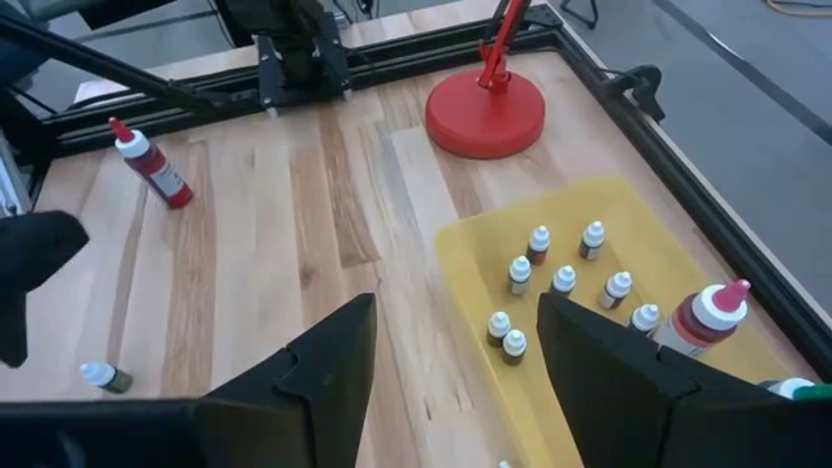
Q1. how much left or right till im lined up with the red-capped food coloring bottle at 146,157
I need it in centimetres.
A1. Looks like 29.2 cm to the left.

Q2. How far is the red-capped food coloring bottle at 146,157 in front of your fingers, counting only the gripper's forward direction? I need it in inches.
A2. 13.4 in in the pointing direction.

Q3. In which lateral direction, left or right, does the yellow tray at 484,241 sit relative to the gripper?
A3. My answer: right.

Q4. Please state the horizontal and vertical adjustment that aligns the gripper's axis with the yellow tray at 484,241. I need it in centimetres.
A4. Move 5.7 cm to the right and 10.1 cm down.

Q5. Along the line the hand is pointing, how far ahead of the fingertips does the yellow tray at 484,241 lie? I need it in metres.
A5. 0.309 m ahead.

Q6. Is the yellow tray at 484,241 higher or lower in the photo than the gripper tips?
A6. In the photo, the yellow tray at 484,241 appears higher than the gripper tips.

